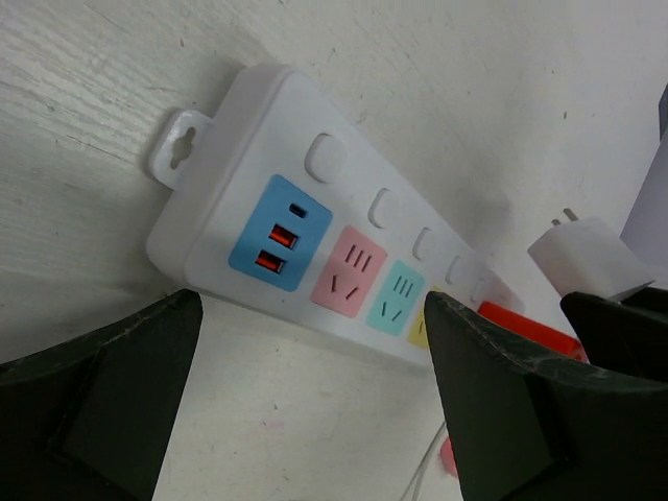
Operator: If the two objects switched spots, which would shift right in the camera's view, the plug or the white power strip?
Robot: the white power strip
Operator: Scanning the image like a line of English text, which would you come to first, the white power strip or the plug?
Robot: the white power strip
